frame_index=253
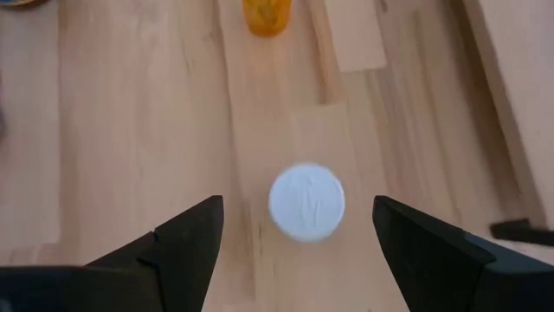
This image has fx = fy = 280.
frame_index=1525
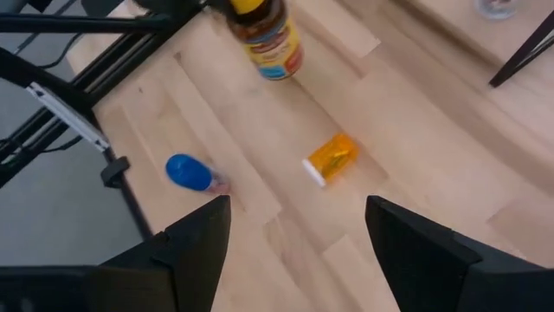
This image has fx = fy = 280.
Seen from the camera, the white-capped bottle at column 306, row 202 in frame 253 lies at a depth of 13.9 cm.
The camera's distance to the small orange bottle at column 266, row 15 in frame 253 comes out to 21.3 cm.
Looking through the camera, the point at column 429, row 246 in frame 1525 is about 6.9 cm away.
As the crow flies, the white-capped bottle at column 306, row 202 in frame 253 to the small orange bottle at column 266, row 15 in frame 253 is 15.0 cm.
